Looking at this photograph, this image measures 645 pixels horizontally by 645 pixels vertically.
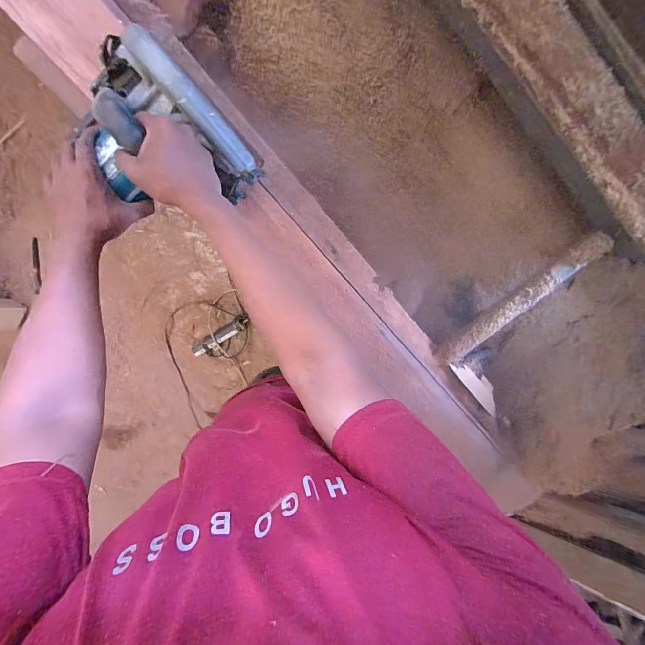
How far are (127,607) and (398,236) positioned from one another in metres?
1.123

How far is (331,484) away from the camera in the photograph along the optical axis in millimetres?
244

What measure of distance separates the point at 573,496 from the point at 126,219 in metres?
1.645

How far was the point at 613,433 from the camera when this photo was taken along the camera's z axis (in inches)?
41.92

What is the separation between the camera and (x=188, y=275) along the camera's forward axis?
1440 mm

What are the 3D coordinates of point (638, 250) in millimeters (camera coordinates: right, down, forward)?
(639, -145, 656)

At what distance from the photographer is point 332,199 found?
1.041 meters

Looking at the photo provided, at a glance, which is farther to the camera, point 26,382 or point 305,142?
point 305,142

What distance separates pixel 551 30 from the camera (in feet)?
1.885

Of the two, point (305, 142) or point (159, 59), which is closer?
point (159, 59)

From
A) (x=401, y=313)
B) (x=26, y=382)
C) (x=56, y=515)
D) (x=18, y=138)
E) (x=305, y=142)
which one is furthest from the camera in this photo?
(x=18, y=138)

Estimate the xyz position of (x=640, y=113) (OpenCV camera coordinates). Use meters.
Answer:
(0.563, -0.371, 0.575)

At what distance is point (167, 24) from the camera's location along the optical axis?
0.632 metres

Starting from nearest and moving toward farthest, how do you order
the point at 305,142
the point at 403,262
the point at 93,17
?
the point at 93,17, the point at 305,142, the point at 403,262

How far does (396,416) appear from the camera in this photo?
0.277 m

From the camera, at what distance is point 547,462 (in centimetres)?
124.3

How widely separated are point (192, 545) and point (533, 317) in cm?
110.6

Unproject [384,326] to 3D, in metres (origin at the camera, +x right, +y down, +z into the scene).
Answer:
(0.121, 0.007, 0.629)

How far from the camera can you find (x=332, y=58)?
2.523ft

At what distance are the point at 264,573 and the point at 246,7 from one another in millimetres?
1050

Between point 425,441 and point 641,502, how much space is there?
1.513m

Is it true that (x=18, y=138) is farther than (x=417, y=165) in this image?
Yes
